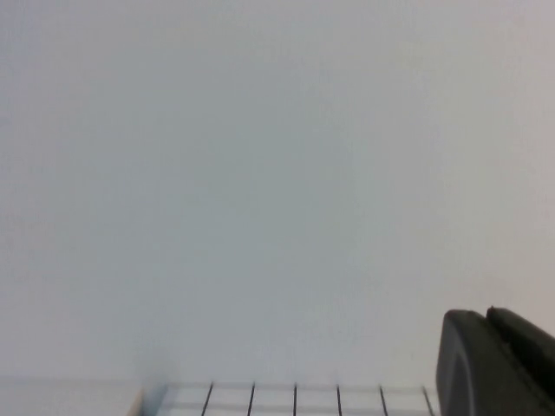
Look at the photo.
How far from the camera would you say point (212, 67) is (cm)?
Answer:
53.2 cm
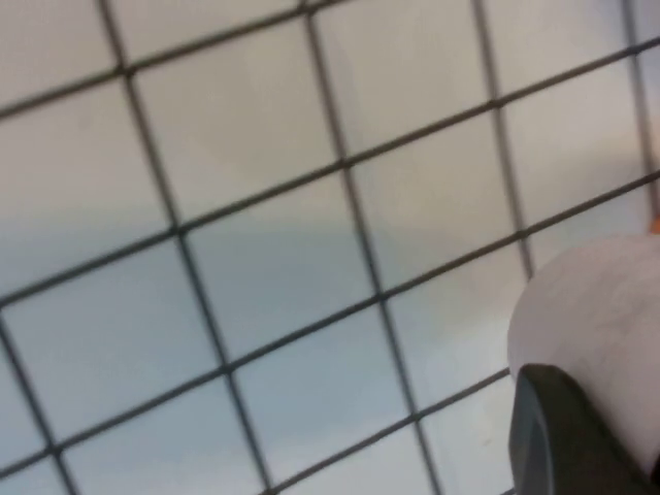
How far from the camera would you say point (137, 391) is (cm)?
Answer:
19.6 cm
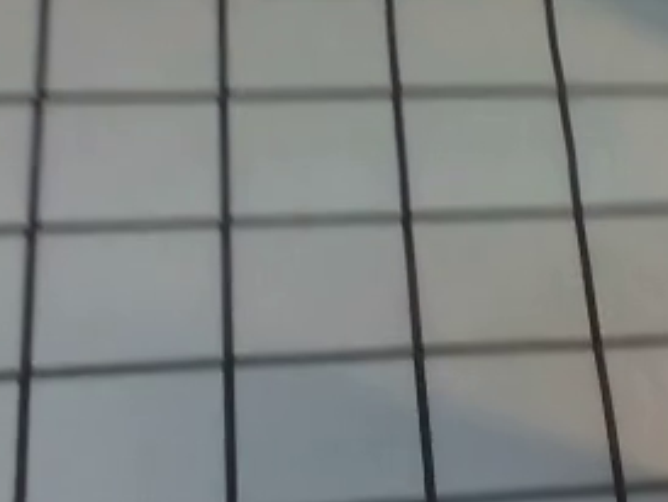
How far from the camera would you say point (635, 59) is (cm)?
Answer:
44.5 cm
